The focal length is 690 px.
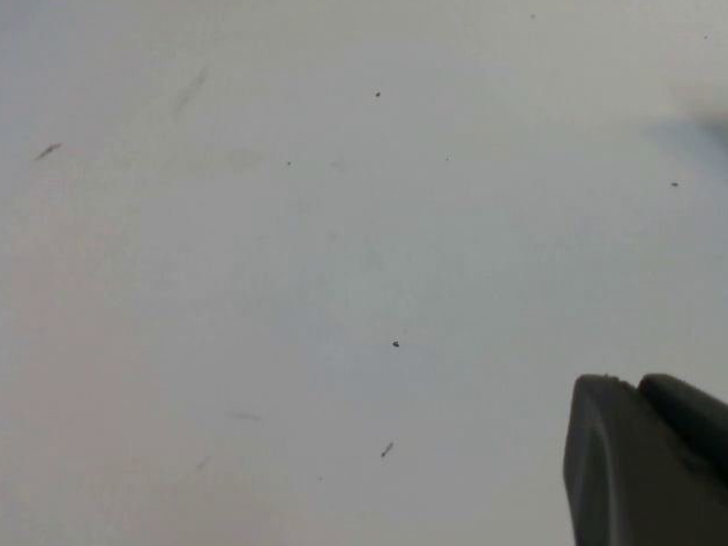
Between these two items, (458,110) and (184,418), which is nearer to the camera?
(184,418)

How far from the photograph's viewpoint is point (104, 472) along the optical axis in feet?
0.793

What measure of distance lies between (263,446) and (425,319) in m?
0.077

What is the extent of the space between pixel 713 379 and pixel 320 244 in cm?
15.9

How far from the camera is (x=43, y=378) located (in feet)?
0.891

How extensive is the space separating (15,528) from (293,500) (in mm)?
95

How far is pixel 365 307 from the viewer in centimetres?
27.7

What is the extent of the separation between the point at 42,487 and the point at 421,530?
0.132 m

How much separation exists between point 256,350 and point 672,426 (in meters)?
0.195

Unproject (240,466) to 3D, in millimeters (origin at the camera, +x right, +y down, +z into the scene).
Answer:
(-42, 66, 237)

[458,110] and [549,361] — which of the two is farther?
[458,110]

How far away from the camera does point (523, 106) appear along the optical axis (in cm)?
34.9

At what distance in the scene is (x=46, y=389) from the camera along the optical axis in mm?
268

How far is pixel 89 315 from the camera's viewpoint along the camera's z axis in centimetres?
29.0

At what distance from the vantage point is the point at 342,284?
286 millimetres

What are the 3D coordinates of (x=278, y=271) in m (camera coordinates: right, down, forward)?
(-0.036, 0.000, 0.295)

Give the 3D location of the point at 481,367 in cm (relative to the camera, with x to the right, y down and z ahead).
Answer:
(4.2, 3.4, 25.1)

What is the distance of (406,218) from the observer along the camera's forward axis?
0.307 metres

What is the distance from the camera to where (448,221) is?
303 millimetres

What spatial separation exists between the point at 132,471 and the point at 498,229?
172 millimetres
